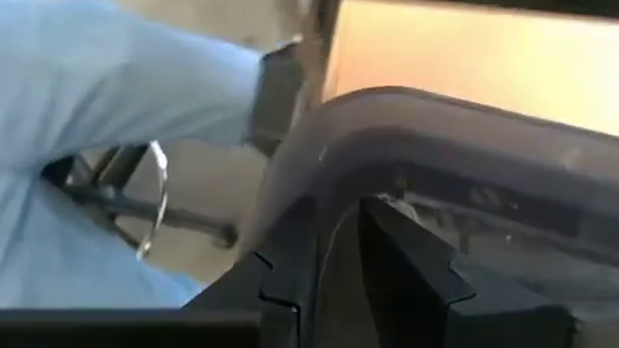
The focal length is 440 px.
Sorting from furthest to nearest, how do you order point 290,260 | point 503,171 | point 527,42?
1. point 527,42
2. point 503,171
3. point 290,260

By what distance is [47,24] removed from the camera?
18.17 inches

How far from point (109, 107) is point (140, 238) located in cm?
70.9

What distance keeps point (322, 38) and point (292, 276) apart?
0.24 metres

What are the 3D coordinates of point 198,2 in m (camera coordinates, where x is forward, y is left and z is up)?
(1.314, 0.342, 0.534)

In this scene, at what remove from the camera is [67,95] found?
467 millimetres

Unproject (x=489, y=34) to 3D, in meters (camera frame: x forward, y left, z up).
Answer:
(0.266, -0.113, 0.087)

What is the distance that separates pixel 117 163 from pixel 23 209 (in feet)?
1.58

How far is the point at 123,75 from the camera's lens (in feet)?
1.55

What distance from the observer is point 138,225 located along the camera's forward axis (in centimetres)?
113.0

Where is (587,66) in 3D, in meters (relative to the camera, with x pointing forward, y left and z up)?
(0.252, -0.164, 0.064)

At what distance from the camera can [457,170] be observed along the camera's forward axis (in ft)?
0.33

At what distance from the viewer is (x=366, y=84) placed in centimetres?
27.1

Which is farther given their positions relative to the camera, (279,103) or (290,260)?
(279,103)

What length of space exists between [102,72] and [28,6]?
0.11 metres

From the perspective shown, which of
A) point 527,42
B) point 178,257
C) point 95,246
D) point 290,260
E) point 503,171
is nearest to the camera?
point 290,260

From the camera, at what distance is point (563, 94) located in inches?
9.88

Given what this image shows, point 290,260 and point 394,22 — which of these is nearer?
point 290,260

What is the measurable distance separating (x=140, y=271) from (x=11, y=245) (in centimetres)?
13.9

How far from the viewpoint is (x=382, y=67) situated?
272 mm

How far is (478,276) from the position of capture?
0.07 meters

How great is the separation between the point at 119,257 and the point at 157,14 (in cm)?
103.1

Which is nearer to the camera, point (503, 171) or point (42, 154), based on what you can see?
point (503, 171)
